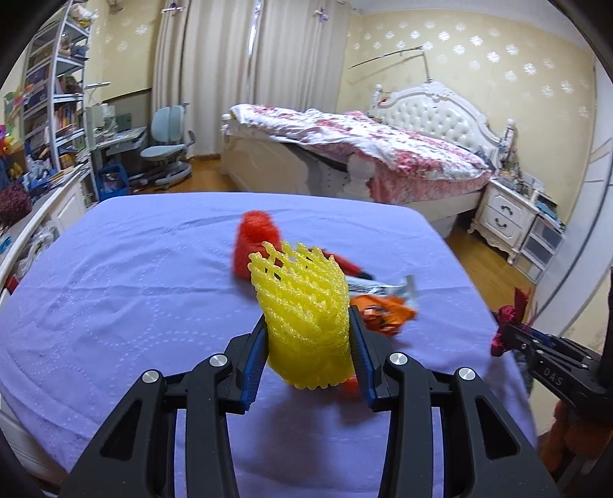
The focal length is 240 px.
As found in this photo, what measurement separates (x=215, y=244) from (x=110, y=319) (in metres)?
0.18

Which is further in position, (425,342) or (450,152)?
(450,152)

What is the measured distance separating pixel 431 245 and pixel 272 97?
2.94 metres

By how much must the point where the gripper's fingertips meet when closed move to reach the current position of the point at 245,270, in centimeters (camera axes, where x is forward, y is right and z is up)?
(12.3, -6.9, 2.1)

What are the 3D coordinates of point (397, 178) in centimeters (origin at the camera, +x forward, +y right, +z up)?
(83.6, 34.9, 30.9)

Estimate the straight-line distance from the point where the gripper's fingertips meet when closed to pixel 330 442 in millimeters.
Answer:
106

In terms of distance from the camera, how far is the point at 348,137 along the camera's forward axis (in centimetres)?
67.4

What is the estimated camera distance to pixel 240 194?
45.4 cm

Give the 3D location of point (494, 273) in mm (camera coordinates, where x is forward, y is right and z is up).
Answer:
(1343, 1385, -117)

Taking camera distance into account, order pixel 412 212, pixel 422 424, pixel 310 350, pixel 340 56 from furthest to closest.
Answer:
pixel 340 56
pixel 412 212
pixel 310 350
pixel 422 424

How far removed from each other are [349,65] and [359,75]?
0.23 meters

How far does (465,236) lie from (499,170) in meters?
0.79

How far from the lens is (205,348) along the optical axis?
190mm

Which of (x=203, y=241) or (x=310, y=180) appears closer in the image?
(x=203, y=241)

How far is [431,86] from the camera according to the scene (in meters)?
1.83

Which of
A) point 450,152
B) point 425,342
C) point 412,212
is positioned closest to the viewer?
point 425,342

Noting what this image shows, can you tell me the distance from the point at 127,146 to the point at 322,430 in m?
2.16

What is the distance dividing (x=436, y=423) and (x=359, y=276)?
0.18 metres

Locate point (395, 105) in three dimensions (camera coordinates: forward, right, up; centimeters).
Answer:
(233.5, 109.0, 190.5)

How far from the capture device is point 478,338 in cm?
21.7

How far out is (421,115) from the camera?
2.08 metres

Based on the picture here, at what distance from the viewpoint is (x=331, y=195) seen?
95.1 cm

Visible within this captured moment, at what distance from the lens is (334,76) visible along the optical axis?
2600 mm

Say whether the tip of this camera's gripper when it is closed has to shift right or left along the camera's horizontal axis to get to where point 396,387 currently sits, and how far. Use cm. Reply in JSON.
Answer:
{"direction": "right", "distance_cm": 2.9}

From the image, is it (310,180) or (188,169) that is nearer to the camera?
(310,180)

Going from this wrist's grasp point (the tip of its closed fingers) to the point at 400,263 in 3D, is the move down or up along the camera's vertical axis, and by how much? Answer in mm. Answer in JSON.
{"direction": "up", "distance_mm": 27}

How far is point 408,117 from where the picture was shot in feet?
7.33
